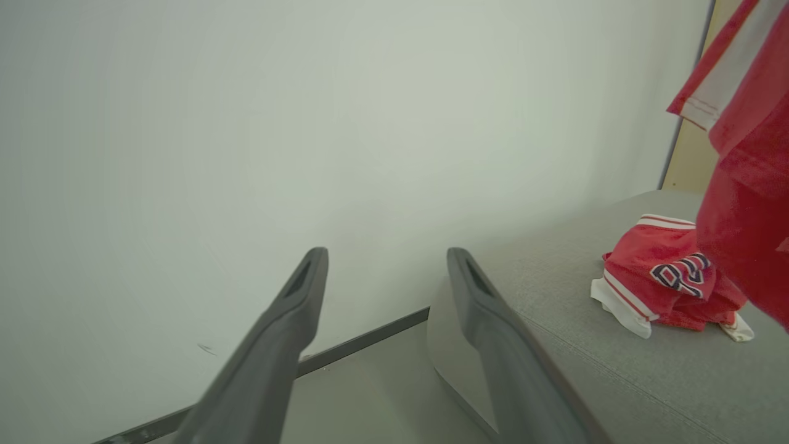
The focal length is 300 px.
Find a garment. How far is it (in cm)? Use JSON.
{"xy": [661, 285], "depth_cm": 35.1}
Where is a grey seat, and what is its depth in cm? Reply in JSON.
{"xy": [683, 386], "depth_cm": 32.5}
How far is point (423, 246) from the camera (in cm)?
86.7
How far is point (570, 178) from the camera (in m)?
1.14
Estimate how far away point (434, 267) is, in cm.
92.0
